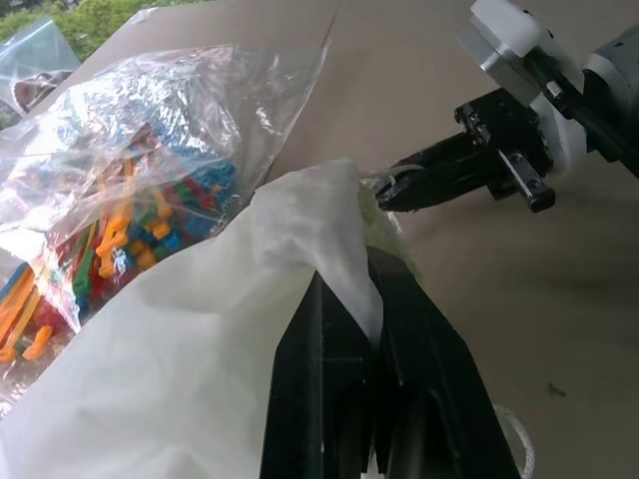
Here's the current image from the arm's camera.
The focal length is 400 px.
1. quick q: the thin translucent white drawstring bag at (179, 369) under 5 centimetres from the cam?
No.
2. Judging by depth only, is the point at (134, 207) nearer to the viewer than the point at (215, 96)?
Yes.
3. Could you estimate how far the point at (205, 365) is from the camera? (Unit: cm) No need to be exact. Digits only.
10
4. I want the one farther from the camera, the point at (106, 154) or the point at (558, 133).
point at (106, 154)
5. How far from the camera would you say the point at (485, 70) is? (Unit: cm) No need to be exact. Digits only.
18
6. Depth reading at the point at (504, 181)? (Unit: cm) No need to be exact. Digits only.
22
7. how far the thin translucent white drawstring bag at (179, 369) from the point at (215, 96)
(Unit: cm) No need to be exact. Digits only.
30
